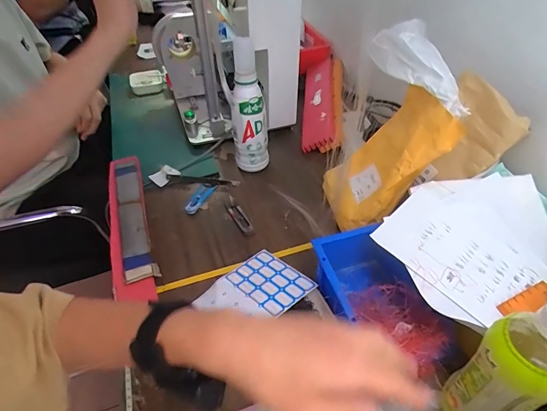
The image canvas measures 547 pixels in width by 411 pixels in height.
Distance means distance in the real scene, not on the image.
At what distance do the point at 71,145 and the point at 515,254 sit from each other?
3.008 ft

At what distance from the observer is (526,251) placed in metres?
0.45

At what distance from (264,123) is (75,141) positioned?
20.26 inches

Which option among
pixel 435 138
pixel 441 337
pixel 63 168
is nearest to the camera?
pixel 441 337

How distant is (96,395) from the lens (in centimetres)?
103.1

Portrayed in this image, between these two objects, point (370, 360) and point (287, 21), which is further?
point (287, 21)

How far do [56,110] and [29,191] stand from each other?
0.27 m

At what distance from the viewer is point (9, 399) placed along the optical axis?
0.924ft

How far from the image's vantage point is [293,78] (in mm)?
726

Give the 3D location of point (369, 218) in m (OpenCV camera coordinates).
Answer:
(0.142, 0.019, 0.522)

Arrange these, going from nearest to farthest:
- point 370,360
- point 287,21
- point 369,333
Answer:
point 370,360 < point 369,333 < point 287,21

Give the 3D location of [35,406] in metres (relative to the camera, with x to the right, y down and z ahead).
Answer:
(-0.202, 0.171, 0.299)

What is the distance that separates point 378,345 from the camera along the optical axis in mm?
290

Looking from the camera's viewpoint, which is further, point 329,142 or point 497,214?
point 329,142

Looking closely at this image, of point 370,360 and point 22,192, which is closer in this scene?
point 370,360

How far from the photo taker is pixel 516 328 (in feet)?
0.91

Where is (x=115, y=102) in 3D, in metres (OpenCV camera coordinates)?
(-0.453, -0.295, 1.012)

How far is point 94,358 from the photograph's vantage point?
0.33 meters

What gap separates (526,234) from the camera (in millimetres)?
461

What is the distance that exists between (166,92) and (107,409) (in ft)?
3.07

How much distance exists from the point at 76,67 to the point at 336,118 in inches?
20.64

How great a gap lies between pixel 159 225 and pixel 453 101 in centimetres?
50.3

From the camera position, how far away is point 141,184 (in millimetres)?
682
